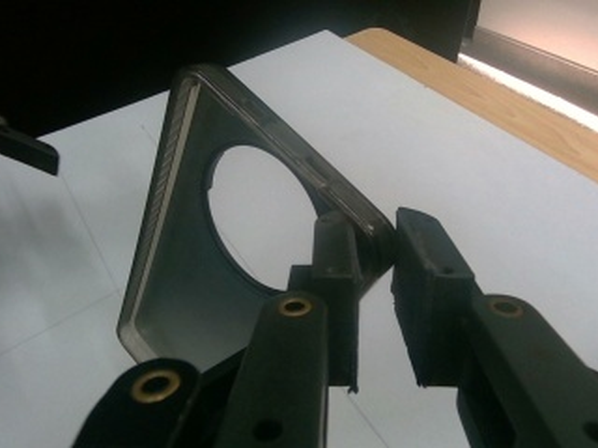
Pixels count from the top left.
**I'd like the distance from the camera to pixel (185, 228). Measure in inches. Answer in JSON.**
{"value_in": 6.2}

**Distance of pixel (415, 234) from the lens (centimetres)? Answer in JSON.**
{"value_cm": 8.9}

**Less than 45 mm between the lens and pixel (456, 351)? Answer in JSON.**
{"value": false}

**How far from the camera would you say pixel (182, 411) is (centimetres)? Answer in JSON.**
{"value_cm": 5.4}

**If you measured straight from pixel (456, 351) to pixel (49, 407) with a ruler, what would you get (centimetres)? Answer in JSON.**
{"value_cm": 29.6}

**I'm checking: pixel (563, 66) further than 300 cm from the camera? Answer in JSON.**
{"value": false}

